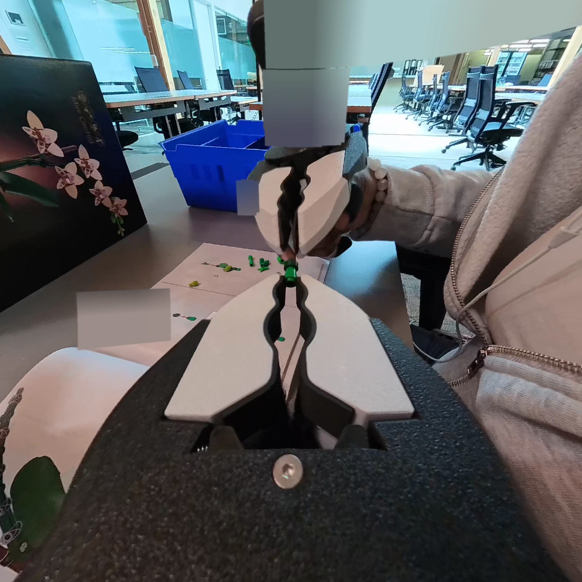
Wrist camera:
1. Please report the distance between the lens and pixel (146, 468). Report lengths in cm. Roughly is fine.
5 centimeters
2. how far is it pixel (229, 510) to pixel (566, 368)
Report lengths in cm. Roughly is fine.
14 centimeters
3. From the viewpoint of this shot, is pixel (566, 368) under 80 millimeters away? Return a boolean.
False
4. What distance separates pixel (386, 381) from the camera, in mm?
71 millimeters
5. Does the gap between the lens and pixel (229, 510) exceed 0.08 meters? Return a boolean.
False
